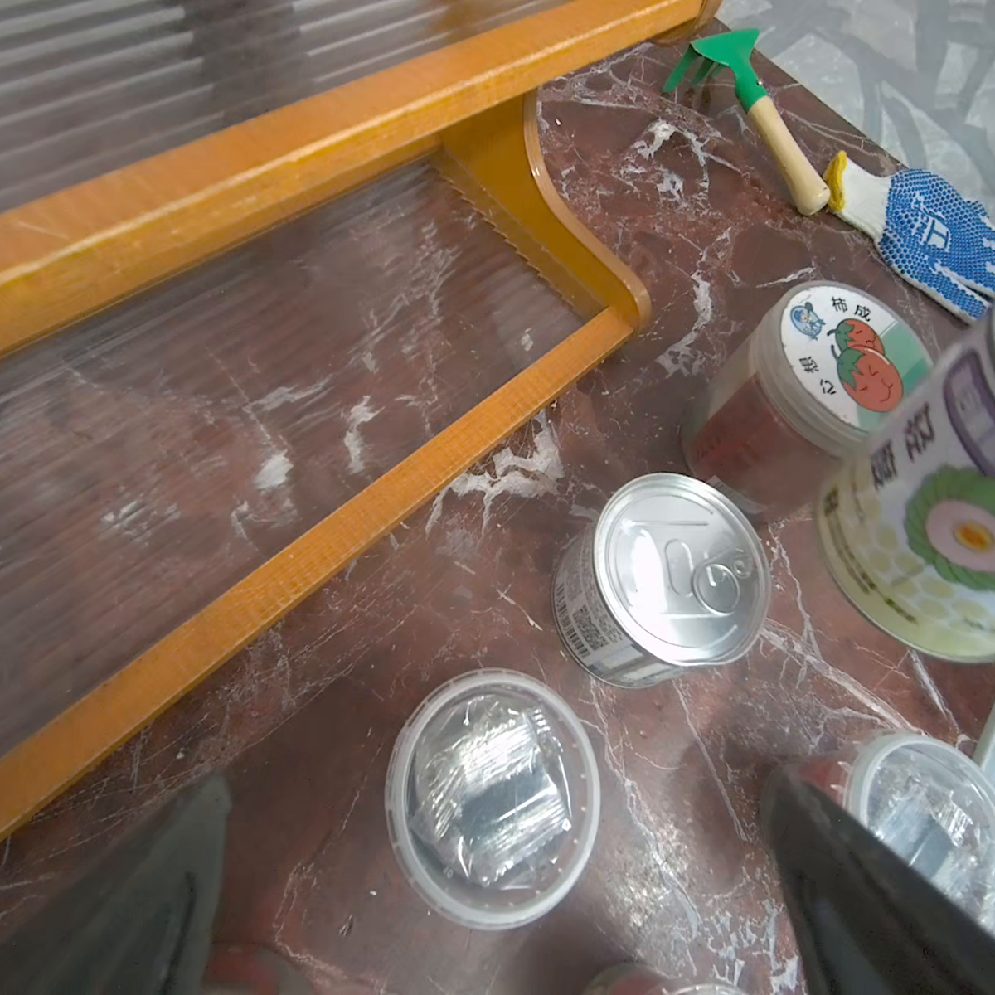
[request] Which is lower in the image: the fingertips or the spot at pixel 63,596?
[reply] the fingertips
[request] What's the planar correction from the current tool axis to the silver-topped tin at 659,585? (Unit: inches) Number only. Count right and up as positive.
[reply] (2.6, -1.6)
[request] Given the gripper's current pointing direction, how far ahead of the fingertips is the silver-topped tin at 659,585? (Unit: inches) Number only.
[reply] 4.7
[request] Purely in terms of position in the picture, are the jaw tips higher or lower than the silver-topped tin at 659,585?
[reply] lower
